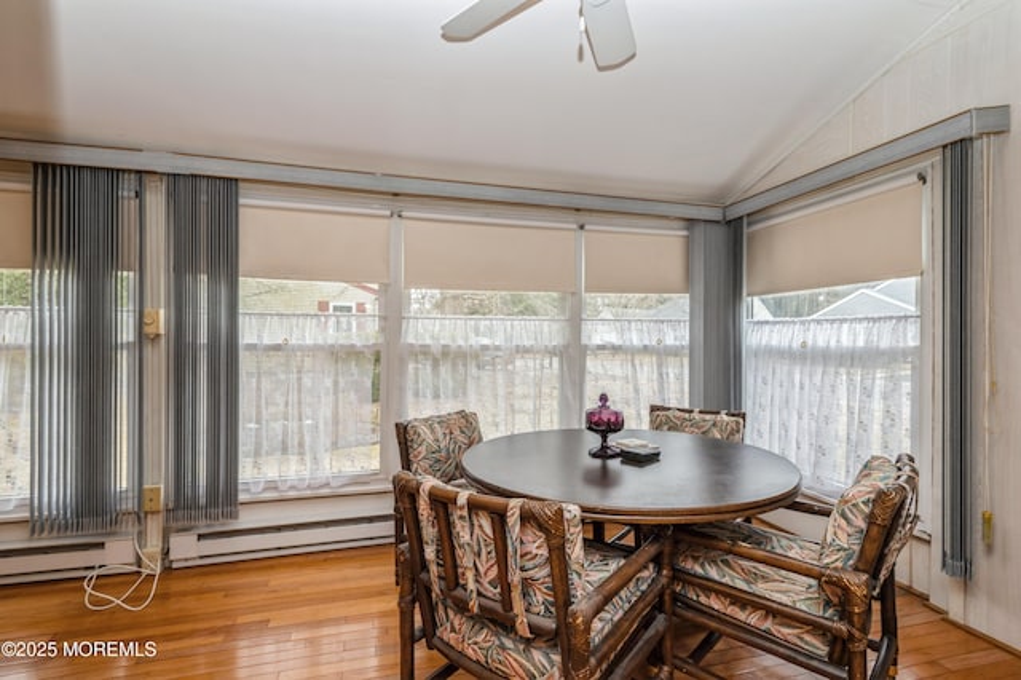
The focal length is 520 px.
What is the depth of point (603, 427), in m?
2.293
